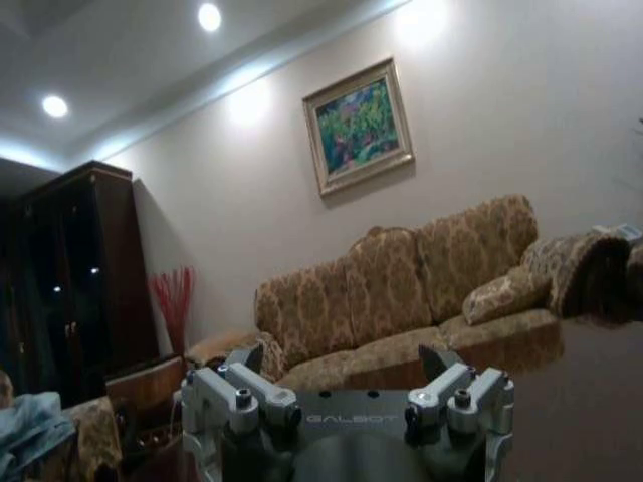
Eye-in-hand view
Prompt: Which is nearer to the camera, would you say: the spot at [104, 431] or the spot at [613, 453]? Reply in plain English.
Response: The spot at [613, 453] is nearer the lens.

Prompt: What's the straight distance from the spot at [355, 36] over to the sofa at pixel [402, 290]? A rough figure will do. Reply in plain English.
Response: 5 feet or so.

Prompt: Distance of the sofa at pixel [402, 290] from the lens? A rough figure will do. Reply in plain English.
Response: I'd say 7 feet.

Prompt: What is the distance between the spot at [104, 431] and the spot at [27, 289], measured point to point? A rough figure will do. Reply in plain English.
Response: About 7 feet, straight-line.

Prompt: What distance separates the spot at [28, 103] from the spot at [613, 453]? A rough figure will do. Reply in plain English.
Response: Estimated: 13 feet.

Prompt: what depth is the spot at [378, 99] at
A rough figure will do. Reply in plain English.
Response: The spot at [378, 99] sits about 9 feet away.

